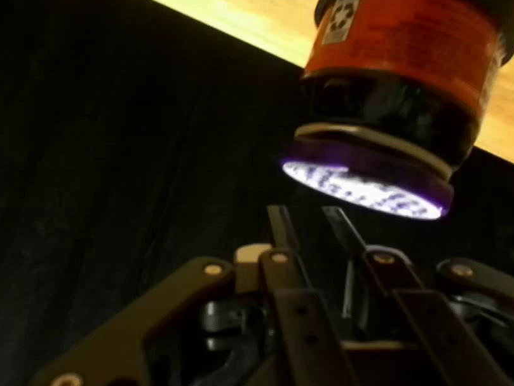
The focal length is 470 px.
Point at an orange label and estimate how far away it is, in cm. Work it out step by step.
Position in the image: (405, 30)
Endpoints: (321, 21), (501, 63)
Span in pixels = √((501 - 321)² + (63 - 21)²) = 185 px
Actual span ≈ 6.6 cm
Depth = focal length · actual span / span in pixels = 470 · 6.6 / 185 = 16.8 cm
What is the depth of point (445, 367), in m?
0.08
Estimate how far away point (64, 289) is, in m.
0.62
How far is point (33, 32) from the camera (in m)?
0.59
